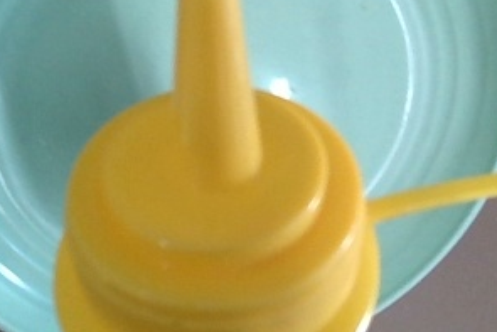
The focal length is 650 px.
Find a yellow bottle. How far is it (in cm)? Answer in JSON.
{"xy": [216, 285], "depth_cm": 9.3}
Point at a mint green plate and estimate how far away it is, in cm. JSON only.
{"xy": [381, 19], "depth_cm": 22.1}
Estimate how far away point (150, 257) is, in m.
0.092
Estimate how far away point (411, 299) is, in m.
0.305
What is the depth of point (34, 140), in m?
0.211
